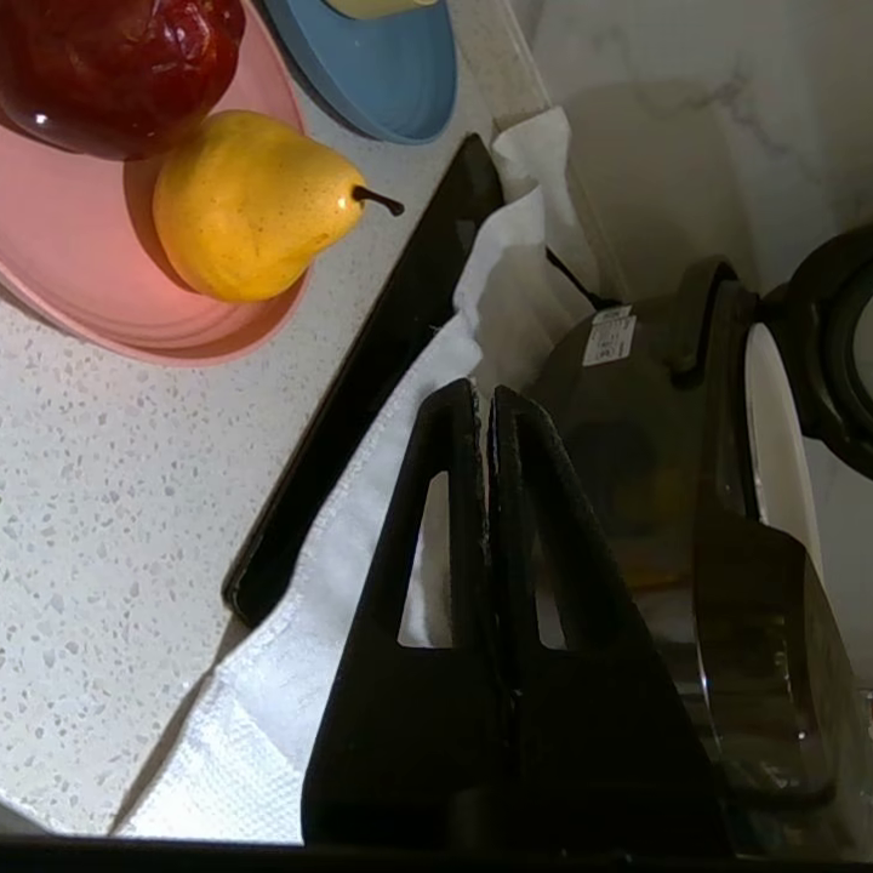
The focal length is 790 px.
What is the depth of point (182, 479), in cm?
33.7
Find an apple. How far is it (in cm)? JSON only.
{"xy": [110, 70], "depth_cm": 24.6}
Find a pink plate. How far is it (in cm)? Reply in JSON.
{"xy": [46, 210], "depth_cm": 29.0}
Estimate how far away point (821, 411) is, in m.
0.630
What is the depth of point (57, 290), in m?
0.290
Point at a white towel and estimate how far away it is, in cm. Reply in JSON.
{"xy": [224, 792], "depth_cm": 32.4}
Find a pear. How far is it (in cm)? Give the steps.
Location: (262, 195)
Endpoints: (168, 256), (328, 149)
Size in the image = √((328 − 168)² + (256 − 149)²) = 192 px
Physical size ≈ 7.7 cm
Distance = focal length × physical size / size in the image = 790 × 7.7 / 192 = 31.7 cm
